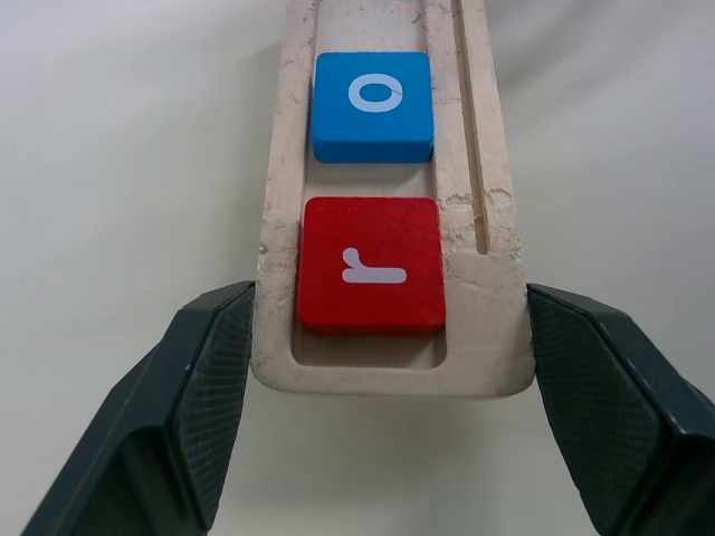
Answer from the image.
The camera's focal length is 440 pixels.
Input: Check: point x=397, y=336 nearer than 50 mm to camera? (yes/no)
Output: No.
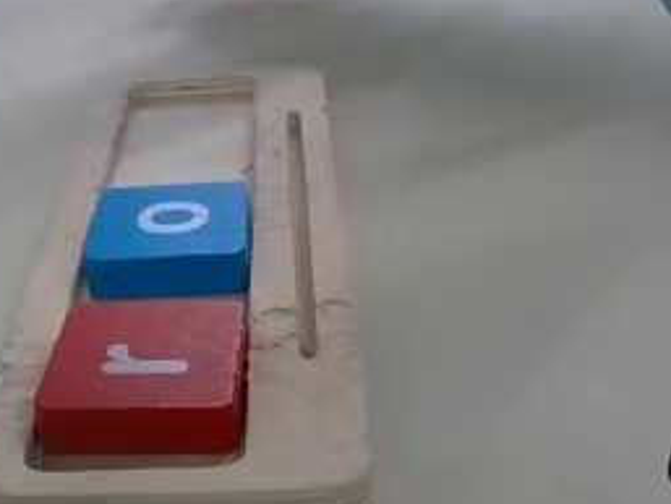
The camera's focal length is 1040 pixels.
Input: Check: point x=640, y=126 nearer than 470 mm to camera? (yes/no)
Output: Yes.
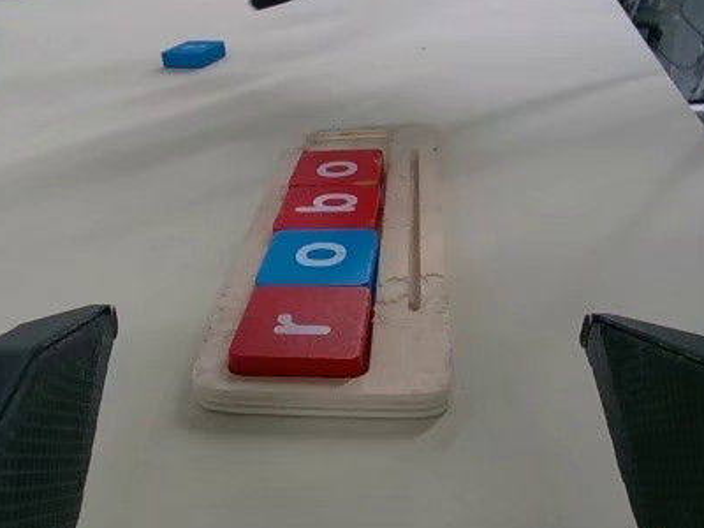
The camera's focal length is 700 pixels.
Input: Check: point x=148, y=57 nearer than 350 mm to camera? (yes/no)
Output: No.
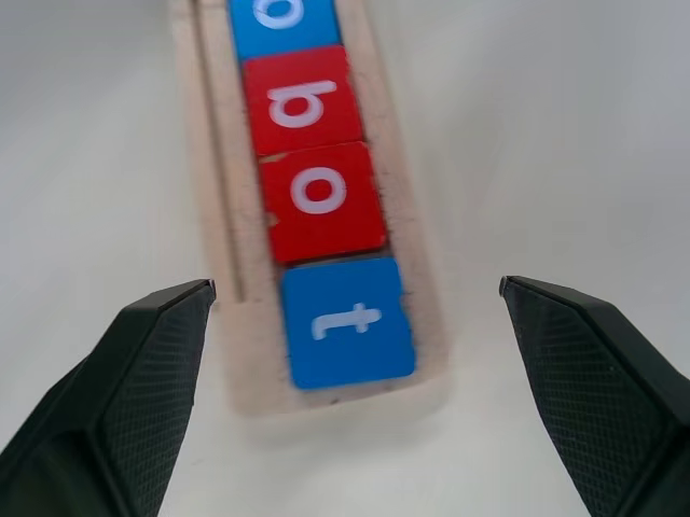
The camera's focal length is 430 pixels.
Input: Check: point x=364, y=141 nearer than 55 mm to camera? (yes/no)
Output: No.
